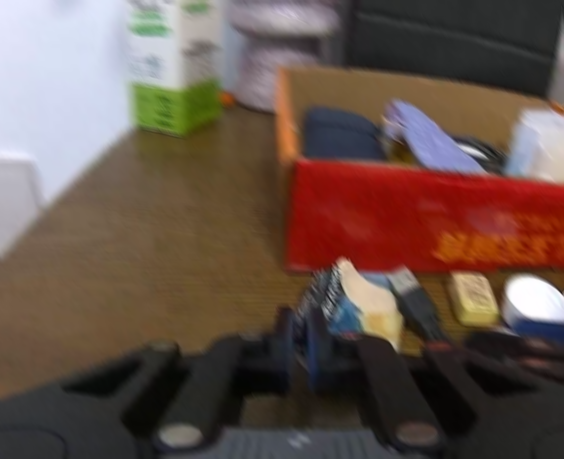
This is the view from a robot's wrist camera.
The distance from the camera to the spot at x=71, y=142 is 0.630m.
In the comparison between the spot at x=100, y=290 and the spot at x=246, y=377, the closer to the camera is the spot at x=246, y=377.
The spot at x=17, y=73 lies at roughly 0.563m from the camera.
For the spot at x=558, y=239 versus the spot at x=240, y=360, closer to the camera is the spot at x=240, y=360.
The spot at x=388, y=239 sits 0.211m from the camera.
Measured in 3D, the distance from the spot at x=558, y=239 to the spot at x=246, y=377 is 0.221m.
